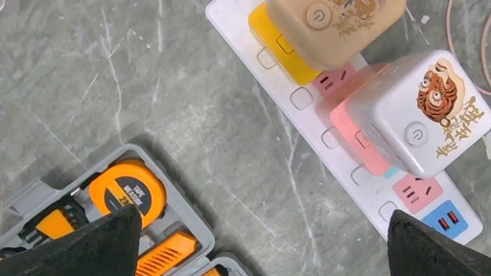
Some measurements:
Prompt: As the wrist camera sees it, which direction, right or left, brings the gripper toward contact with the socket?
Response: right

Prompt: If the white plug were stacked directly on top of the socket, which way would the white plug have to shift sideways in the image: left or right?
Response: left

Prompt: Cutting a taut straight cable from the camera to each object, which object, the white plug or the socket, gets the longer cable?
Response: the socket

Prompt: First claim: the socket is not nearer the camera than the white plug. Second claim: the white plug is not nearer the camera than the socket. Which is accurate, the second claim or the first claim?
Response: the first claim

